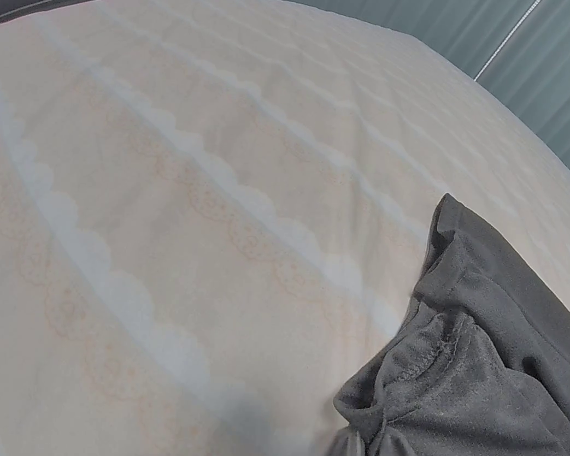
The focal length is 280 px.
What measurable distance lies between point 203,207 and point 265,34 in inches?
13.03

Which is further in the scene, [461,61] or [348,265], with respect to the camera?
[461,61]

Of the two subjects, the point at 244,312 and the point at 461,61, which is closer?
the point at 244,312

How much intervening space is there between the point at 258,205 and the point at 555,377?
0.695 feet

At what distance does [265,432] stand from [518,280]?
18.9cm

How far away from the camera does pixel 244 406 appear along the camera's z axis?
8.7 cm

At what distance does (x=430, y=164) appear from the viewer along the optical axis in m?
0.246

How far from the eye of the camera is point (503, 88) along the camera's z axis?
110.8 cm

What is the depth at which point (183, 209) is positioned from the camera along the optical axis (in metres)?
0.137

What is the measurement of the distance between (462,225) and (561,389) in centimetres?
13.4

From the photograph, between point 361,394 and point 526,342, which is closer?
point 361,394

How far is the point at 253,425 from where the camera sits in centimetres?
8.3

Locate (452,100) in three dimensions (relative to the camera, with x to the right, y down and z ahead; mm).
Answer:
(299, -261, 469)

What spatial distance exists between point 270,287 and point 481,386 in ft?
0.355

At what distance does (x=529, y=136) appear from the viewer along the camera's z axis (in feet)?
2.270

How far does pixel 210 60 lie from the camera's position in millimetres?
252

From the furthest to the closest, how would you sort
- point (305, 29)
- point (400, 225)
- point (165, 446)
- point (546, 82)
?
point (546, 82), point (305, 29), point (400, 225), point (165, 446)

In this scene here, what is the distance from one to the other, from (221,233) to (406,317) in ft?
0.322

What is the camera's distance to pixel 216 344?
100 mm

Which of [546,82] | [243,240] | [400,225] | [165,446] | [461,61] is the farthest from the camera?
[461,61]

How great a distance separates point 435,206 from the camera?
20.2 cm

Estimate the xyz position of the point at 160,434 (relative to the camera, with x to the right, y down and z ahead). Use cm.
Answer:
(-4.4, 6.2, 7.6)

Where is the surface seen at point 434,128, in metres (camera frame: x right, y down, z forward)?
(0.174, -0.130, 0.315)
